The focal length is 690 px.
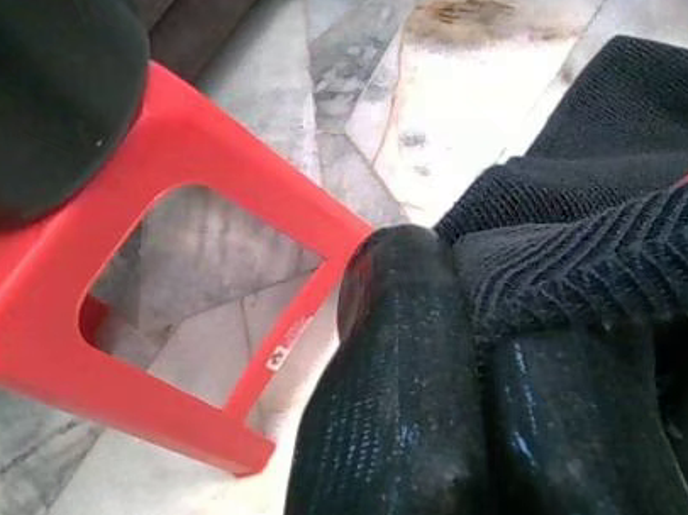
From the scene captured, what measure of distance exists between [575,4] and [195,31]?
51.3cm

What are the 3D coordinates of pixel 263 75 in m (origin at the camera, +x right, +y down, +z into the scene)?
(-0.119, -0.274, 1.017)

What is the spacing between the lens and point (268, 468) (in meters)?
0.813

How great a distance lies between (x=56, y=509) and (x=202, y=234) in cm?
38.3

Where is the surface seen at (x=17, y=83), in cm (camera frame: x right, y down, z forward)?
(-18.5, -9.9, 39.7)

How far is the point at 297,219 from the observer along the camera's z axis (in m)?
0.682

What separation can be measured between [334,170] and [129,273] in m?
0.319

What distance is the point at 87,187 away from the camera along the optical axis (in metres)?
0.498

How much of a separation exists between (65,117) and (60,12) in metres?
0.073

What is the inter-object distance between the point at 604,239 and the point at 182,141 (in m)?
0.505

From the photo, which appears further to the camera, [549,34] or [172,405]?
[549,34]

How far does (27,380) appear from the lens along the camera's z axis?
1.774 feet

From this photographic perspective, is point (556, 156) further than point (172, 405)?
No

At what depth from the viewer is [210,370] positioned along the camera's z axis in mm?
879

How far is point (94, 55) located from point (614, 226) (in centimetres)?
42.4

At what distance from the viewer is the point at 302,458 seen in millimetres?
59

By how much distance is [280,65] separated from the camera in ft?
3.320

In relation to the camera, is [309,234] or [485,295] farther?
[309,234]

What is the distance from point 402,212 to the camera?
86.5 centimetres

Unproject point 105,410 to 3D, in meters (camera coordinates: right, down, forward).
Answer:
(-0.202, 0.130, 0.611)

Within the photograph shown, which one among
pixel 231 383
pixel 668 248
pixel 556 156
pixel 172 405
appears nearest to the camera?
pixel 668 248

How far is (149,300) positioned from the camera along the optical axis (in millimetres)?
944

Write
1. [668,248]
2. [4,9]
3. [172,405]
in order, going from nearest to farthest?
[668,248]
[4,9]
[172,405]
